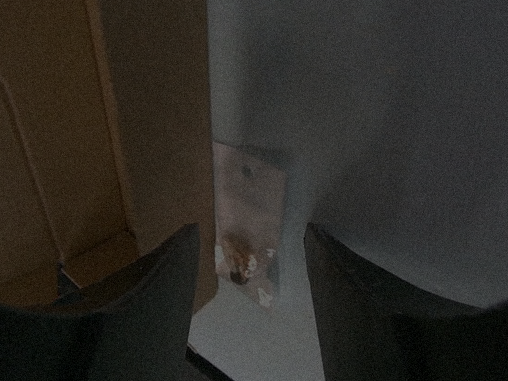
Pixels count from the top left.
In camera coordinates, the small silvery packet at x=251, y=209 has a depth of 171 mm.
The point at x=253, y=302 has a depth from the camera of 201 mm.
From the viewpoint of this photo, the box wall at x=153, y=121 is 136 mm away.
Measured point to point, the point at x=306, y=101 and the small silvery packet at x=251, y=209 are 62 mm apart.
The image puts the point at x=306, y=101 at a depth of 130 mm.
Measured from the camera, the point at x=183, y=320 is 113 mm away.
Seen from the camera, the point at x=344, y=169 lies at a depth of 131 mm.
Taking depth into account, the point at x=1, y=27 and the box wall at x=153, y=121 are 100 mm apart.
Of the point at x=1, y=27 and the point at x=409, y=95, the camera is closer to the point at x=409, y=95.
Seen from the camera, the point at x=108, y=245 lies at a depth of 249 mm.
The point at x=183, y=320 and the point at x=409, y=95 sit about 97 mm from each other.
